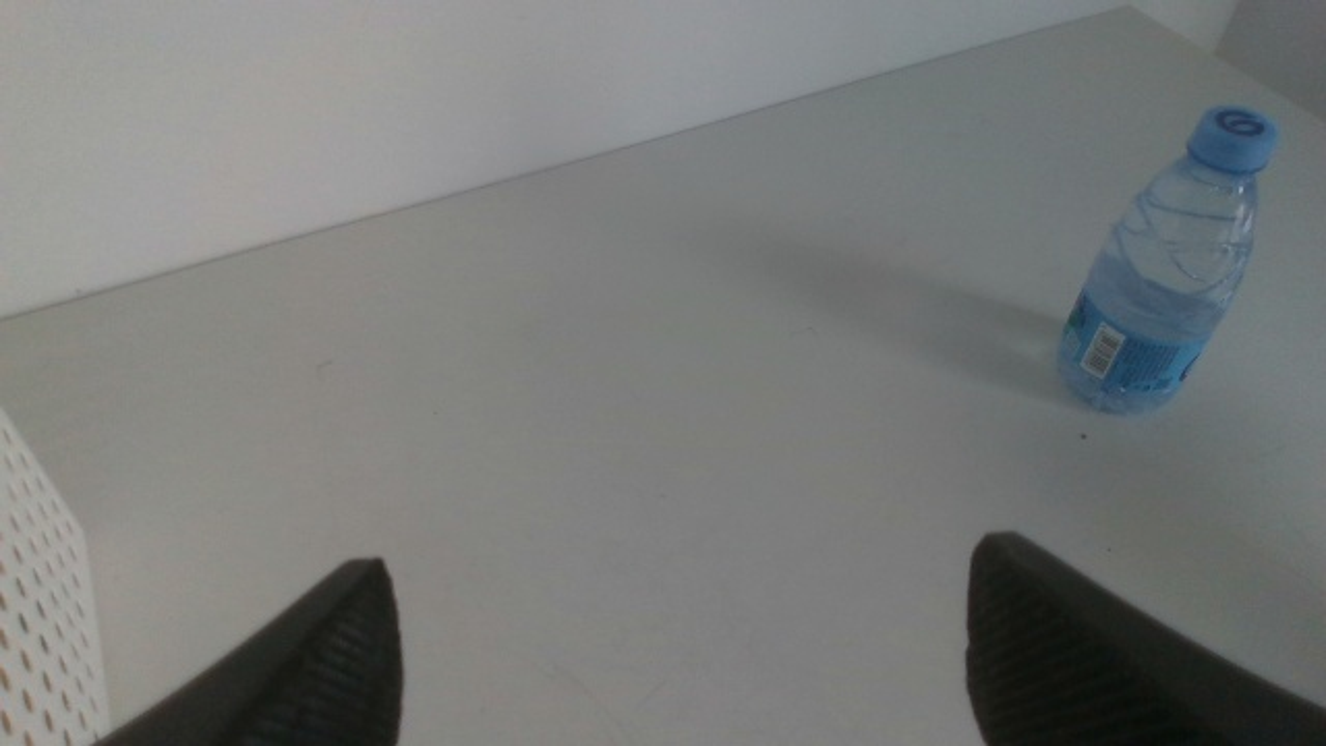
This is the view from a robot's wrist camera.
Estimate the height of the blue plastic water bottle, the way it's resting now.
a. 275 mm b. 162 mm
b
